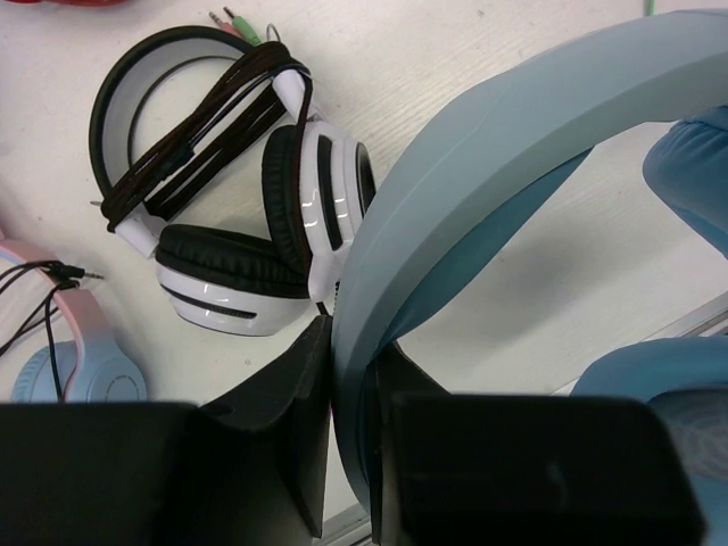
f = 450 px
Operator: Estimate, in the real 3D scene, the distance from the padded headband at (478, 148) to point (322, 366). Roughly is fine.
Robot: About 59 millimeters.
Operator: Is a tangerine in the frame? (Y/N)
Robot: N.
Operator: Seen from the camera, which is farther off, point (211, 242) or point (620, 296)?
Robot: Point (620, 296).
